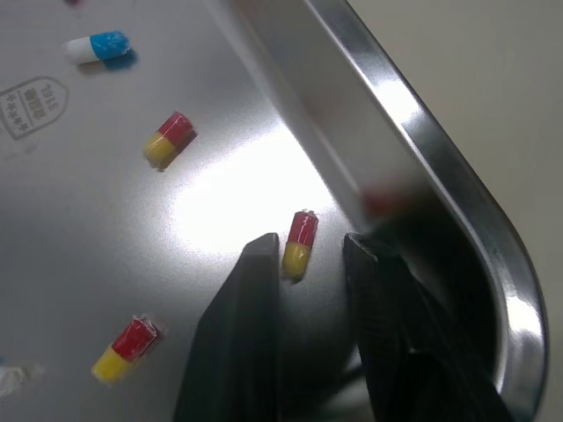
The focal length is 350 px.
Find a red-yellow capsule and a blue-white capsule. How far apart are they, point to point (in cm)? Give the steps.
Red-yellow capsule: at (303, 226), depth ≈ 10.4 cm
Blue-white capsule: at (104, 46), depth ≈ 11.5 cm
Gap in the image plane ≈ 9.0 cm
Depth gap = 11.5 - 10.4 = 1.1 cm
Distance = √(gap in the image plane² + depth gap²) = √(9.0² + 1.1²) = 9.1 cm
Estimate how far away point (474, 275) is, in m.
0.083
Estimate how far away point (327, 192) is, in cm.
11.0
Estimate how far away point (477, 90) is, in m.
0.119
